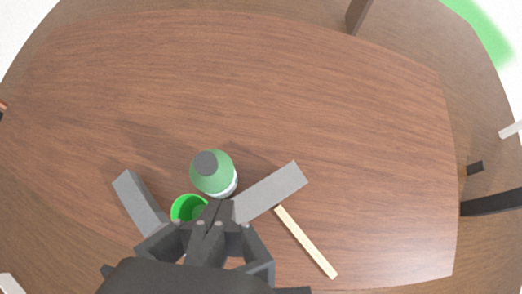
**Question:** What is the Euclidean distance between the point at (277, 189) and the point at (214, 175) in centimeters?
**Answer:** 10.1 cm

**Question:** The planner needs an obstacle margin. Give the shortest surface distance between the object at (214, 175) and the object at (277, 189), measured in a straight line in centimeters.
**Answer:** 1.3 cm

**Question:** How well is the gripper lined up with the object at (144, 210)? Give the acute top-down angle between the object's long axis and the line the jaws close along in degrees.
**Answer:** 48°

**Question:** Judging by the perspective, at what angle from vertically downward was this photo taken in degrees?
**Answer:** 19°

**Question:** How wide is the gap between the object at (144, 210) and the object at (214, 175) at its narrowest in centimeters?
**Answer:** 9.1 cm

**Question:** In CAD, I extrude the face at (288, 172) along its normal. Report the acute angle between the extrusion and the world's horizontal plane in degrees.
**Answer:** 90°

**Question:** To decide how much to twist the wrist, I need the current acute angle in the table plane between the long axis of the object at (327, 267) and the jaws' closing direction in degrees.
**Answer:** 53°

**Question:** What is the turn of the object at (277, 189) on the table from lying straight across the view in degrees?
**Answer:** 33°

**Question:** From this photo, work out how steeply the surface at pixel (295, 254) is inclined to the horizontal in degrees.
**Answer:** 0°

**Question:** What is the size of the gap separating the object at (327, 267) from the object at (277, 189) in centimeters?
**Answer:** 0.7 cm

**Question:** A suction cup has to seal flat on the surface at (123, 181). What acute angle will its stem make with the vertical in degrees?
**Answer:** 0°

